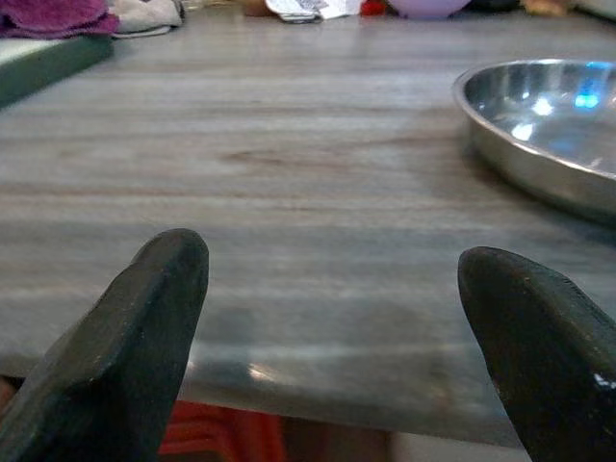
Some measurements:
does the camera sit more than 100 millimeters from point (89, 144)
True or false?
true
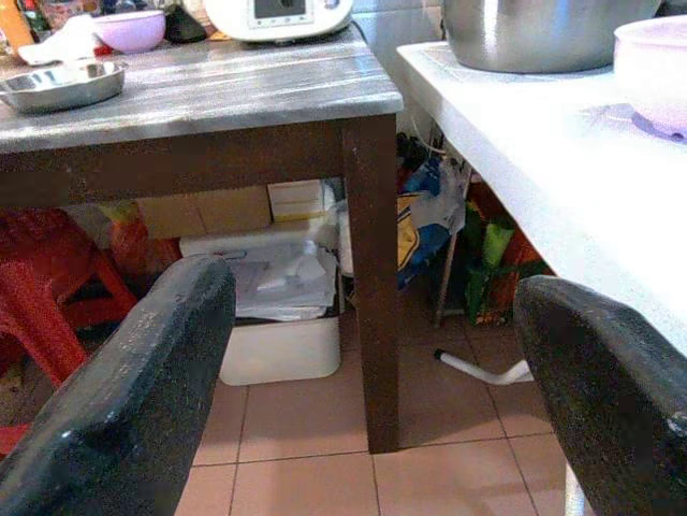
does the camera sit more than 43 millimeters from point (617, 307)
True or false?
true
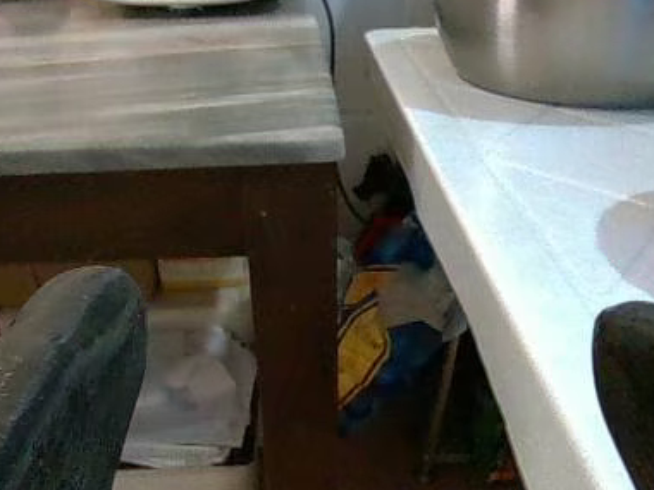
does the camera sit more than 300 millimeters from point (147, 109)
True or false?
true
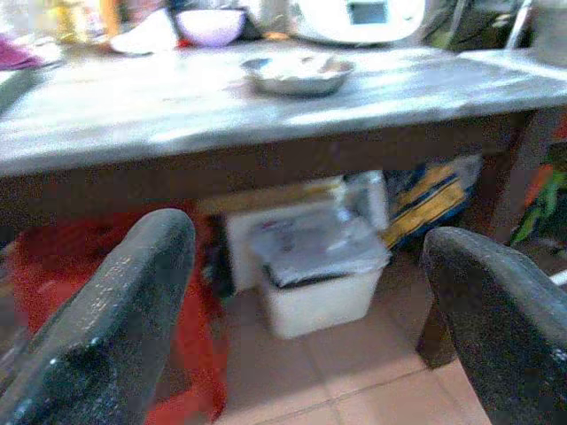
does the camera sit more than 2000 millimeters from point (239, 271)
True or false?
false
